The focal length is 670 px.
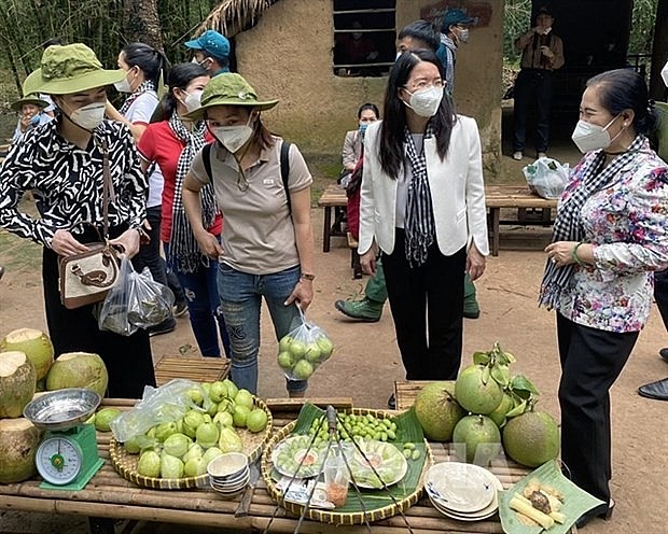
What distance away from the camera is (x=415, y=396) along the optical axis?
277 centimetres

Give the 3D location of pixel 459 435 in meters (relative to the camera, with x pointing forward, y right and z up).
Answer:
(2.20, 0.41, -0.55)

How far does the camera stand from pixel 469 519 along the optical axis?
1.91 meters

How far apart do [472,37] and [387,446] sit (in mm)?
6257

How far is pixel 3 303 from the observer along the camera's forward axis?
5324 millimetres

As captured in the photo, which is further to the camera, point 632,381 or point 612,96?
point 632,381

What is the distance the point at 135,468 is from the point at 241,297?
36.6 inches

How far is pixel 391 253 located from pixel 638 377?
1837 mm

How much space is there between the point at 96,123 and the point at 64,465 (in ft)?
4.18

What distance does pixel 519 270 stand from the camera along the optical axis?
220 inches

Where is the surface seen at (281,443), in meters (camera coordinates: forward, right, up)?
(2.23, -0.17, -0.58)

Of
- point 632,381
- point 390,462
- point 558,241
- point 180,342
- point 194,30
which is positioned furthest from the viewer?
point 194,30

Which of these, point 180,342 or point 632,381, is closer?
point 632,381

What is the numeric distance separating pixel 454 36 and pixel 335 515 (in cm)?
492

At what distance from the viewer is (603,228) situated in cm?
235

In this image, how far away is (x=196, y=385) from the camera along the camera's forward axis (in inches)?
96.8

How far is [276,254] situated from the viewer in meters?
2.79

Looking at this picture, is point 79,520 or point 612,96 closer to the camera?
point 612,96

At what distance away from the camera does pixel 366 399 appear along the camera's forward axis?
3.71 m

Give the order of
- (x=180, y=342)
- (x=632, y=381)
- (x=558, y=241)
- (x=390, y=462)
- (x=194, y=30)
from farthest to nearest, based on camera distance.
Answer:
(x=194, y=30), (x=180, y=342), (x=632, y=381), (x=558, y=241), (x=390, y=462)

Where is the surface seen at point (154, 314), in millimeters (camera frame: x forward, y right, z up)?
(2844, -758, -203)

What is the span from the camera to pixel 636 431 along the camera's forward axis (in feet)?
10.9

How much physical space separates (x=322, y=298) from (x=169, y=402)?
2.93 meters
